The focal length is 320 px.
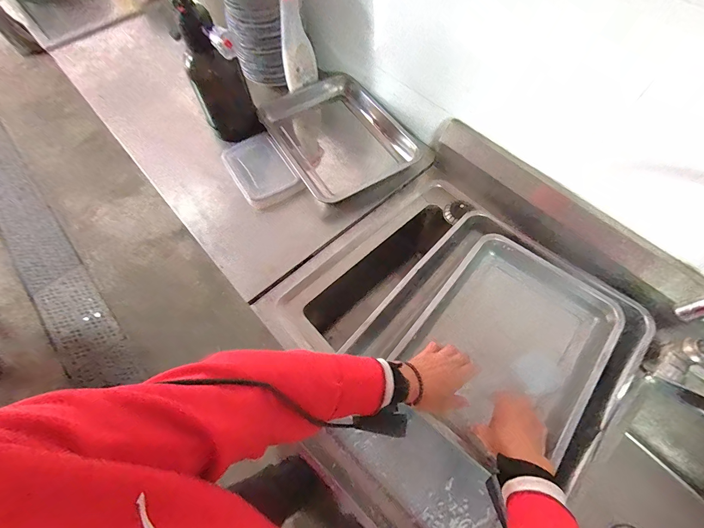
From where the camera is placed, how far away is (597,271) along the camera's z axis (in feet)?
2.066

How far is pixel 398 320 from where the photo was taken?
0.629 m

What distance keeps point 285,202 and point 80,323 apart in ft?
4.403

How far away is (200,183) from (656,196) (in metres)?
0.966

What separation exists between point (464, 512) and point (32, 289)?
2.019 metres

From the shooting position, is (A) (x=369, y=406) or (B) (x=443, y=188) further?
(B) (x=443, y=188)

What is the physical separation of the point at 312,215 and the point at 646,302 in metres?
0.676

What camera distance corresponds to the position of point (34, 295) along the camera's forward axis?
1491 mm

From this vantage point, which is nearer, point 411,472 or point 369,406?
point 369,406

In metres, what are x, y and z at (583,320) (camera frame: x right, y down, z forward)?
(0.434, 0.107, 0.600)

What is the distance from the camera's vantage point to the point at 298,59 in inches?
33.40

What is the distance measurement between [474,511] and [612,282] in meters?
0.483

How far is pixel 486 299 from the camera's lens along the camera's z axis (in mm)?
649

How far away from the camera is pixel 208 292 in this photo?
4.910 feet

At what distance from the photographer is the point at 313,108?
0.956m

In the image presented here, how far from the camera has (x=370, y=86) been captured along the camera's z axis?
3.215 feet

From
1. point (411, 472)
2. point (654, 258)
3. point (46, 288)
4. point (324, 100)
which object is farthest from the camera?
point (46, 288)

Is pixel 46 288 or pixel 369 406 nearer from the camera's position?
pixel 369 406

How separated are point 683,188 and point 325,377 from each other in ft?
2.331

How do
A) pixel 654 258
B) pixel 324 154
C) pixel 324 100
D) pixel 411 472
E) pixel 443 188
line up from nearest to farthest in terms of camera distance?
1. pixel 411 472
2. pixel 654 258
3. pixel 443 188
4. pixel 324 100
5. pixel 324 154

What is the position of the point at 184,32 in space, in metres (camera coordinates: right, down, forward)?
(-0.367, -0.507, 0.702)

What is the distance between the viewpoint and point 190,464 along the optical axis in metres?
0.249

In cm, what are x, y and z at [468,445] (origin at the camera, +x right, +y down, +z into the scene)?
(18.1, 28.2, 49.7)
